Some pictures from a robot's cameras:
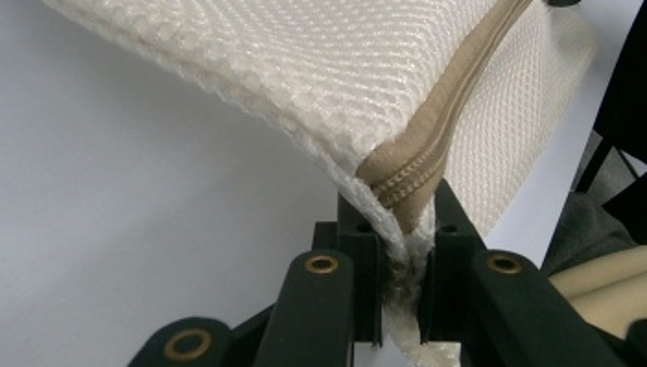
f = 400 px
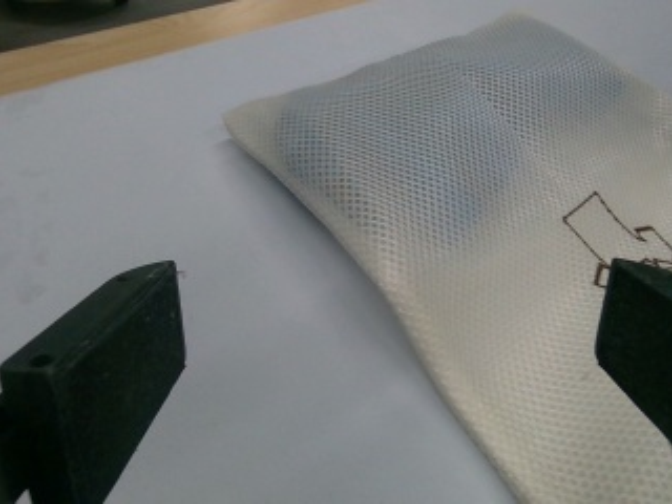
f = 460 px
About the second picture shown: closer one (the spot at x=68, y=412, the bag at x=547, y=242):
The spot at x=68, y=412
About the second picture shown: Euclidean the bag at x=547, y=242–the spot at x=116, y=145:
0.271m
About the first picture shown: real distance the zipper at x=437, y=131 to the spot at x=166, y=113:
0.080m
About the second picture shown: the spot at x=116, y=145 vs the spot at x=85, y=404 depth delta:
0.233m
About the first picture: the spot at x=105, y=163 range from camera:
0.111m
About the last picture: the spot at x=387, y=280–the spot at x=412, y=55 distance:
0.172m
